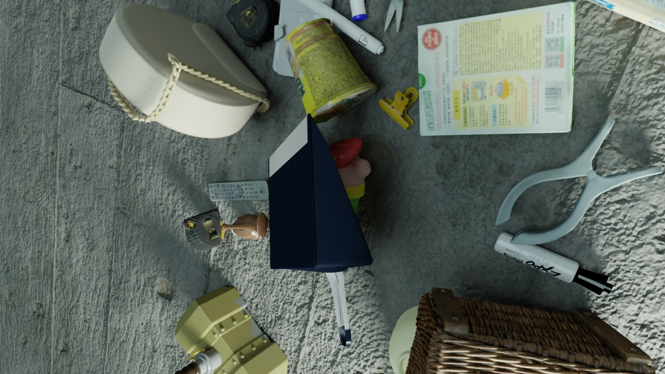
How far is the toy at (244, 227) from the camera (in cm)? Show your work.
Opposite edges: (221, 231), (268, 224)
Physical span ≈ 7.4 cm
Apparent span = √((268 - 221)² + (231 - 224)²) = 48 px
Focal length ≈ 480 px
Distance from the camera = focal length × physical span / apparent span = 480 × 7.4 / 48 = 74.0 cm
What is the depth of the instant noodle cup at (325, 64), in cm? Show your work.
Opposite edges: (293, 29), (350, 108)
Physical span ≈ 12.4 cm
Apparent span = √((350 - 293)² + (108 - 29)²) = 97 px
Distance from the camera = focal length × physical span / apparent span = 480 × 12.4 / 97 = 61.4 cm
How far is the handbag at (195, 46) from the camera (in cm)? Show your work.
Opposite edges: (99, 46), (260, 104)
Physical span ≈ 23.9 cm
Apparent span = √((260 - 99)² + (104 - 46)²) = 171 px
Distance from the camera = focal length × physical span / apparent span = 480 × 23.9 / 171 = 67.1 cm
